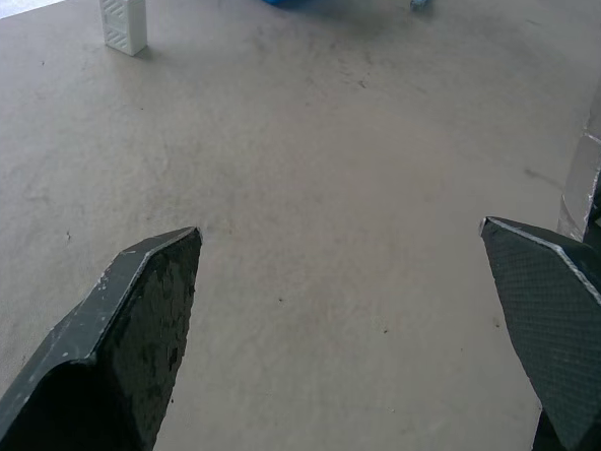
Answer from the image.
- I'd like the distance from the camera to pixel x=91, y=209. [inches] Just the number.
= 7.6
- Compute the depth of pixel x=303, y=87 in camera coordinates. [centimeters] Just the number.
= 28.6
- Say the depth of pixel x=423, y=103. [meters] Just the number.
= 0.315
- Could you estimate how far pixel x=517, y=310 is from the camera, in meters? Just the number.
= 0.086
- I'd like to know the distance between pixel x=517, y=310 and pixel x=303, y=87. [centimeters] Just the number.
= 23.6
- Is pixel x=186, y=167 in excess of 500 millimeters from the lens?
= No.
